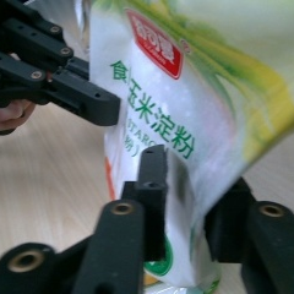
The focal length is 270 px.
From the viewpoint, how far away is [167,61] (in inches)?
3.82

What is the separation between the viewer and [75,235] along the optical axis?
217 millimetres

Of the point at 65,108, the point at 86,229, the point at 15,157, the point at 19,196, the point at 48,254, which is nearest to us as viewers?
the point at 48,254

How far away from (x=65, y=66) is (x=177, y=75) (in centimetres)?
10.9

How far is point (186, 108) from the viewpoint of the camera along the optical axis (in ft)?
0.300

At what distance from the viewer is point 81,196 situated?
0.242 meters

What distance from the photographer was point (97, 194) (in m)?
0.238

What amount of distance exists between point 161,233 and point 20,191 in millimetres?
239

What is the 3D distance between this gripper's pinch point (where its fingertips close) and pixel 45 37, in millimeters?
131

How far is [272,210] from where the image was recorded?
6.7 cm

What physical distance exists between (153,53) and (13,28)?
0.118 meters

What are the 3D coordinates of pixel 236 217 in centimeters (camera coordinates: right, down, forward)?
(2.5, 2.0, 7.3)

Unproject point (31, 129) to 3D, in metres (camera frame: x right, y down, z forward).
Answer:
(-0.145, -0.022, 0.339)

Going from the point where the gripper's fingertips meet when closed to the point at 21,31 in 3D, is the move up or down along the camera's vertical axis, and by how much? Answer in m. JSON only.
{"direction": "up", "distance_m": 0.081}

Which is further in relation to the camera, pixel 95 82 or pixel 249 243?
pixel 95 82

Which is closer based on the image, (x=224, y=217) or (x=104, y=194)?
(x=224, y=217)

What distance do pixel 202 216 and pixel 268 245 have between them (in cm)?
2.4

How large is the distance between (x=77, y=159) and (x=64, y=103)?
0.411 feet

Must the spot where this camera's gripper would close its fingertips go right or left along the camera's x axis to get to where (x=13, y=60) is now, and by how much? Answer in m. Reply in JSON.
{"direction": "left", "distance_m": 0.089}

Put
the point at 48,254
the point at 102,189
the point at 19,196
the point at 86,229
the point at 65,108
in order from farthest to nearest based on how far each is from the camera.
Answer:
the point at 19,196
the point at 102,189
the point at 86,229
the point at 65,108
the point at 48,254

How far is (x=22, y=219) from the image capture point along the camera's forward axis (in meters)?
0.246

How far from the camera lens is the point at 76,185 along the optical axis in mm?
253

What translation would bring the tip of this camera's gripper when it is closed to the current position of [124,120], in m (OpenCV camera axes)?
(-0.026, -0.022, 0.048)

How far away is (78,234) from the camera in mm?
217

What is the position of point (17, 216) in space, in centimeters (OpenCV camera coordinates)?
(-12.0, 6.5, 25.1)

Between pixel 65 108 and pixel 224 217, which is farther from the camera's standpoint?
pixel 65 108
